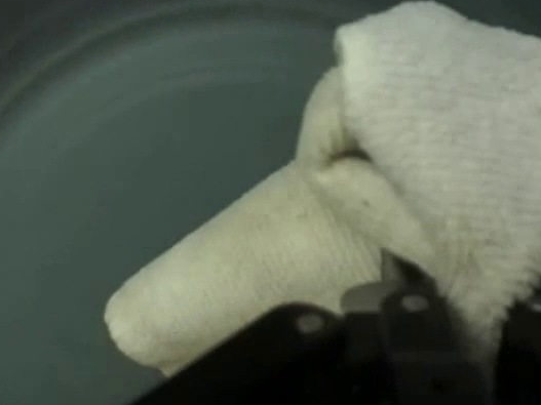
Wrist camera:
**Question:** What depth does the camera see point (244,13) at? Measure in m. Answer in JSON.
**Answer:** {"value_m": 0.21}

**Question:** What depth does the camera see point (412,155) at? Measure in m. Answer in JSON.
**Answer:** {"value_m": 0.14}

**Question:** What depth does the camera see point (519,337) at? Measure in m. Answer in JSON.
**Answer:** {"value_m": 0.12}

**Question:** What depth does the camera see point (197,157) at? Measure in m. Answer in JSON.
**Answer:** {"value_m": 0.21}

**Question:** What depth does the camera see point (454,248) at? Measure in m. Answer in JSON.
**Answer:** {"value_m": 0.14}

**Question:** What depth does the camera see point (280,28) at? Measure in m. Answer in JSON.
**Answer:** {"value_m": 0.21}

